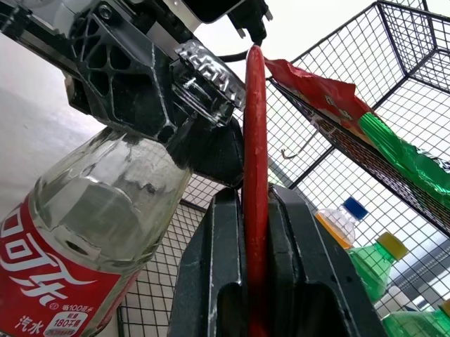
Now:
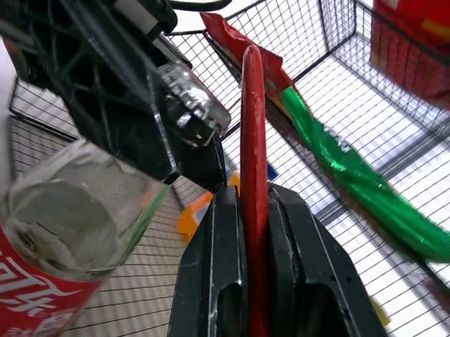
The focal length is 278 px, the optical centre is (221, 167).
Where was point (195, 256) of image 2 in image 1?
on the gripper
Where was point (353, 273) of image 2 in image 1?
on the gripper
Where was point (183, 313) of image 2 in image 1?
on the gripper
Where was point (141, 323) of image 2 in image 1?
out of view
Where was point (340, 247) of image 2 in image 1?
on the gripper
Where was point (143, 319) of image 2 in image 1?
out of view
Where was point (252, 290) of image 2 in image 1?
on the gripper
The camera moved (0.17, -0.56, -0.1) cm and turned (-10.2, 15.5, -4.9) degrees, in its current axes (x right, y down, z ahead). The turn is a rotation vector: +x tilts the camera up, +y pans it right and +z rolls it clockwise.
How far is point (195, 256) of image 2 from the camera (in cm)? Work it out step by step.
In image 1: it moves with the camera, so can't triangulate
Depth ≈ 6.4 cm
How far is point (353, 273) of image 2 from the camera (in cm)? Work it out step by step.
In image 1: it moves with the camera, so can't triangulate
Depth ≈ 6.0 cm
